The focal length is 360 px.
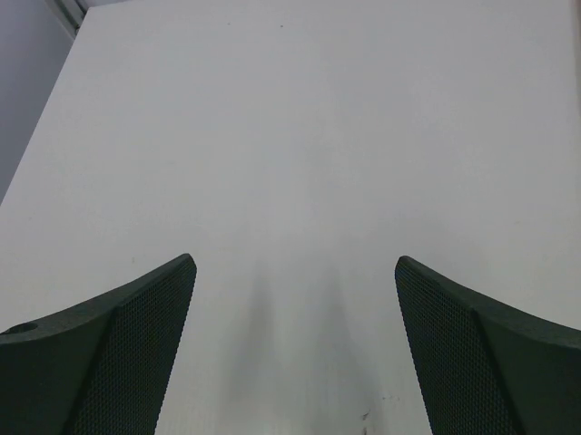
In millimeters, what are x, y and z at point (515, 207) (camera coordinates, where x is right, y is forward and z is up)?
(146, 235, 8)

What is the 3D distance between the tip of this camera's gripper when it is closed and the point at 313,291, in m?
0.083

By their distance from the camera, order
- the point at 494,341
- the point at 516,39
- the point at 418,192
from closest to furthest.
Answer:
the point at 494,341 < the point at 418,192 < the point at 516,39

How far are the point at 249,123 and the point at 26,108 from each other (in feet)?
0.849

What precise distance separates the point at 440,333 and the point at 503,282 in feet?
0.449

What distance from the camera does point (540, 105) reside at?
0.274 m

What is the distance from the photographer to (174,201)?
0.279 metres

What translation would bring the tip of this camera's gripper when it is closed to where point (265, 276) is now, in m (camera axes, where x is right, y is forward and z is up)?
(-0.020, 0.087, -0.017)

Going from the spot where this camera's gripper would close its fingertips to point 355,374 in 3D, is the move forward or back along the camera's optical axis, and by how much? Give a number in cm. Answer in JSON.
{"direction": "forward", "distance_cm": 5.0}

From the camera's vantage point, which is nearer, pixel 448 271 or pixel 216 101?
pixel 448 271

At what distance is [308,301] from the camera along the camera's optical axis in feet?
0.735

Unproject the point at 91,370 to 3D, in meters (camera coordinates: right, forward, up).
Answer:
(-0.044, 0.076, -0.032)

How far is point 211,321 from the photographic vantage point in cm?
22.7

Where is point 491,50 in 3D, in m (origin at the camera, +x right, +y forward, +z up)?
(0.174, 0.312, 0.152)

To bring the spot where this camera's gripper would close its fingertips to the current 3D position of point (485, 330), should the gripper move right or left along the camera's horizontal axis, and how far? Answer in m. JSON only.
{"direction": "right", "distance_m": 0.044}

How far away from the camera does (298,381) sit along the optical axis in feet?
0.661

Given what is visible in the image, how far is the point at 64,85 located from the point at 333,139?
0.309m

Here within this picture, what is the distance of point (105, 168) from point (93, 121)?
0.222ft

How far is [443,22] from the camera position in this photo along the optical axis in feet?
1.121

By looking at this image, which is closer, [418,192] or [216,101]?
[418,192]

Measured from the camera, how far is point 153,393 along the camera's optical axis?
109mm

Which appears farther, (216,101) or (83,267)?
(216,101)

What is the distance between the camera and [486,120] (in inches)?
10.83

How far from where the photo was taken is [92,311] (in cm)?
9.0

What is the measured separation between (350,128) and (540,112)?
146mm

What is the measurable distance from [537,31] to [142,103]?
37.4 cm

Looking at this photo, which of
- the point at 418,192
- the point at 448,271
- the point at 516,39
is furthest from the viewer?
the point at 516,39
